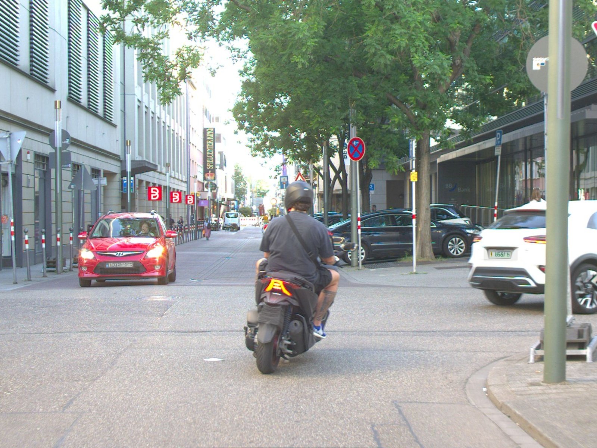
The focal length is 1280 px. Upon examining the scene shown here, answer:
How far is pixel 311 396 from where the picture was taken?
1007 cm

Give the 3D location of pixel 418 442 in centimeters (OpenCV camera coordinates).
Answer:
(77, 141, 830)

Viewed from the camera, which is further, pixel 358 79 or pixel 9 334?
pixel 358 79

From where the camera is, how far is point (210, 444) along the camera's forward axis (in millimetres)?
8131

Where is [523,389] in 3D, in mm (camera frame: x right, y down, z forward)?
(1811, 1322, 10302)

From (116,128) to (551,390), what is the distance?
155 ft

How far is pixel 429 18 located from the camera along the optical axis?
2529 cm

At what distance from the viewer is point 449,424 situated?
9.06 meters

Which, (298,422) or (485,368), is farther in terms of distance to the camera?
(485,368)

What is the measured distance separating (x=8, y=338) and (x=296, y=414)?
6501mm

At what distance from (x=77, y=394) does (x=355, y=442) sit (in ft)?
9.28

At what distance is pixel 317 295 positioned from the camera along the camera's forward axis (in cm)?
1105

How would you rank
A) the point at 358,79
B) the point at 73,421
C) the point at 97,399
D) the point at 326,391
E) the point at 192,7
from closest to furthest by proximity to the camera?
the point at 73,421 → the point at 97,399 → the point at 326,391 → the point at 192,7 → the point at 358,79

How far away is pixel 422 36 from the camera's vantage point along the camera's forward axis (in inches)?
1079

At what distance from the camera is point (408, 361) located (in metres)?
12.5

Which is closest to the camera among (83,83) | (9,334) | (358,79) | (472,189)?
(9,334)

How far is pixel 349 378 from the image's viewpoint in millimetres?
11264

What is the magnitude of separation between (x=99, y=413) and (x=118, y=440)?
108cm

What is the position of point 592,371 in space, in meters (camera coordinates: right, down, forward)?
(2.59, 1.29, 11.28)

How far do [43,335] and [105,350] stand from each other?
2.13 m

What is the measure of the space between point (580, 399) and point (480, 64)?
1887 centimetres

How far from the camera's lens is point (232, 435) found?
8.34 metres

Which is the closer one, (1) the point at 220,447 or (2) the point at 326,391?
(1) the point at 220,447
